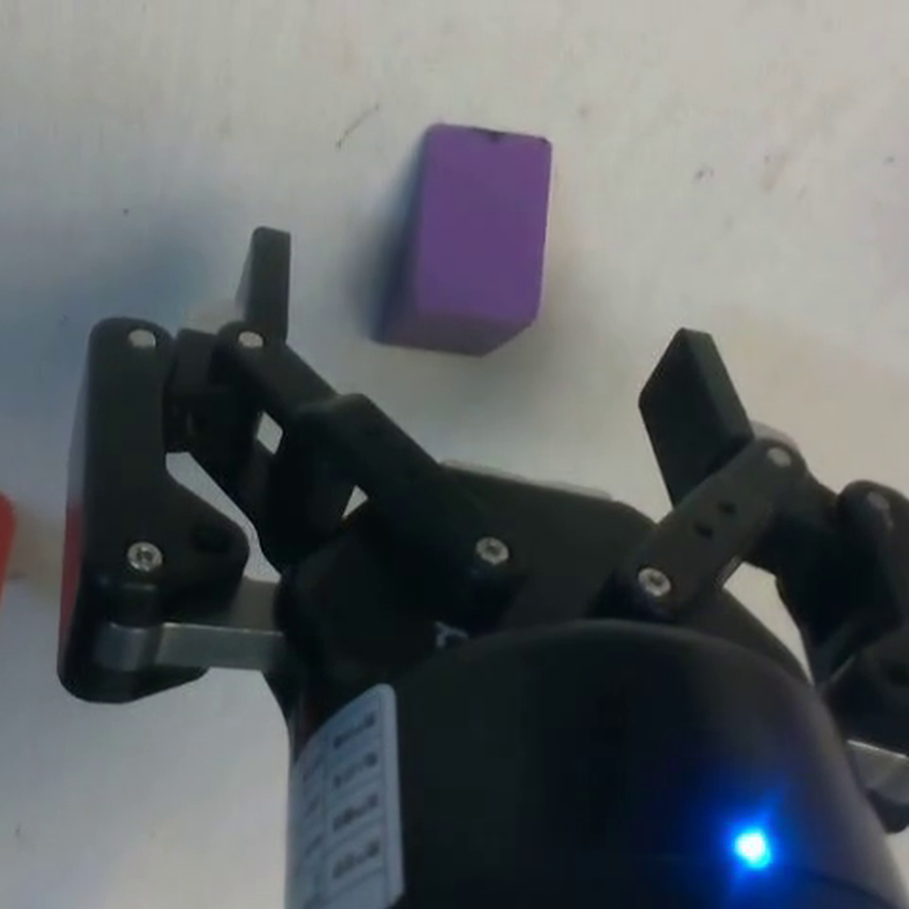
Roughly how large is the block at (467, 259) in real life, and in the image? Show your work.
Real size ≈ 5.3 cm
Edge pixels: (454, 351), (486, 130)
Apparent size = √((486 - 454)² + (351 - 130)²) = 223 px
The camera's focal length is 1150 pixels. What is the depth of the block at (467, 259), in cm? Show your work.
Distance from the camera = focal length · real size / apparent size = 1150 · 5.3 / 223 = 27.3 cm
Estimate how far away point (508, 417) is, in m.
0.309
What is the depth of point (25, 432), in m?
0.305
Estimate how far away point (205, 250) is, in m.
0.273
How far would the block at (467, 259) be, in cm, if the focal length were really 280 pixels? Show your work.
Distance from the camera = focal length · real size / apparent size = 280 · 5.3 / 223 = 6.7 cm
